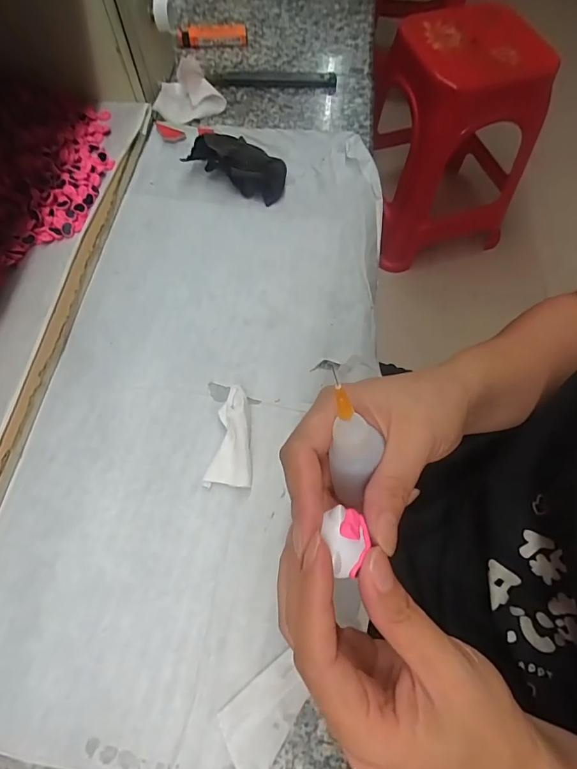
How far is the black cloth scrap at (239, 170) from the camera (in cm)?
38.0
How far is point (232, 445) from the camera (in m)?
0.273
